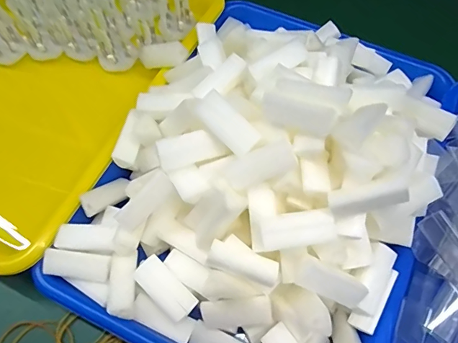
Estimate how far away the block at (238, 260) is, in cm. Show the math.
Edge pixels: (210, 247), (278, 271)
Actual span ≈ 4.6 cm
Span in the image = sqrt((278 - 210)^2 + (271 - 247)^2) = 72 px
Focal length ≈ 410 px
Distance from the camera = focal length * actual span / span in the image = 410 * 4.6 / 72 = 26.2 cm
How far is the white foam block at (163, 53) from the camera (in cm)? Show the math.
Edge pixels: (139, 58), (188, 51)
Actual span ≈ 4.5 cm
Span in the image = sqrt((188 - 139)^2 + (58 - 51)^2) = 49 px
Distance from the camera = focal length * actual span / span in the image = 410 * 4.5 / 49 = 37.7 cm
